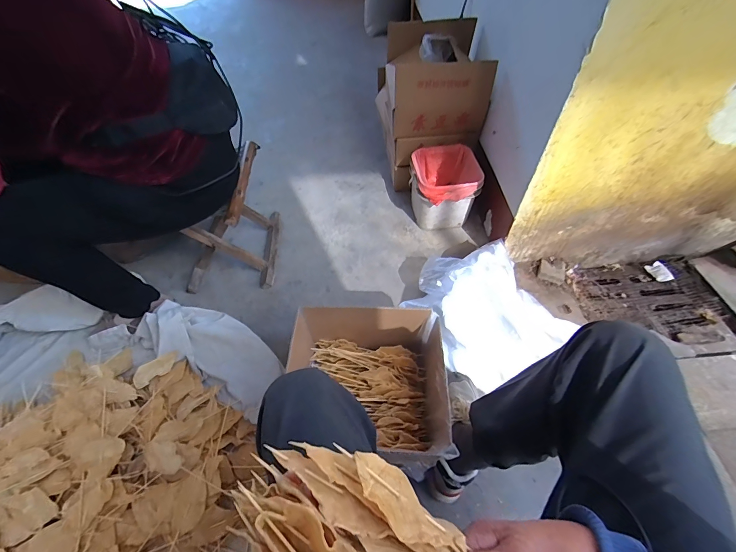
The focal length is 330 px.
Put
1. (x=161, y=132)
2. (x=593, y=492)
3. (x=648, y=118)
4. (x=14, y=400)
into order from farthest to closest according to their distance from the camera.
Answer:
1. (x=14, y=400)
2. (x=648, y=118)
3. (x=161, y=132)
4. (x=593, y=492)

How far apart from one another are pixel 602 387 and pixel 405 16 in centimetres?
268.8

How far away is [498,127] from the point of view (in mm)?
1019

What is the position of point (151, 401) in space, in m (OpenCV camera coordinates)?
(-0.500, 0.290, 0.772)

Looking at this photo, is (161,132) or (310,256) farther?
(310,256)

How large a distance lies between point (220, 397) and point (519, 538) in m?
0.741

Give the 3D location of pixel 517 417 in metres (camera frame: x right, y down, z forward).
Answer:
(0.224, 0.214, 0.503)

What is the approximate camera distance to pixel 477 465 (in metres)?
0.632

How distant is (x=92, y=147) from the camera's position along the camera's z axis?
60.6 centimetres

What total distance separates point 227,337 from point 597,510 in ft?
2.737

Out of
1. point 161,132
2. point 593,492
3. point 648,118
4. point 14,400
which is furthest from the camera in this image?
point 14,400

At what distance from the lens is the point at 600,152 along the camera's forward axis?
76.4 cm

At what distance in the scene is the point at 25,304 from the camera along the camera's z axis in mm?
936

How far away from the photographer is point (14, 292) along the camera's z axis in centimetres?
111.0

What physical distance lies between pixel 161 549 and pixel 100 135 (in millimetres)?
805

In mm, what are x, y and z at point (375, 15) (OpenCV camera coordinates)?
(49, -1800, 2317)

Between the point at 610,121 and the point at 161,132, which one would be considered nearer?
the point at 161,132

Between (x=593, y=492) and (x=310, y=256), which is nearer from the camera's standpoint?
(x=593, y=492)

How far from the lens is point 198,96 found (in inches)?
25.91

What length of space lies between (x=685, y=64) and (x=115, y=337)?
1425 millimetres

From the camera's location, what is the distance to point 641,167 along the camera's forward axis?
2.657 feet

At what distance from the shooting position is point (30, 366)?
925 mm

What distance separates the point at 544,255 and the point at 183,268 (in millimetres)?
1182
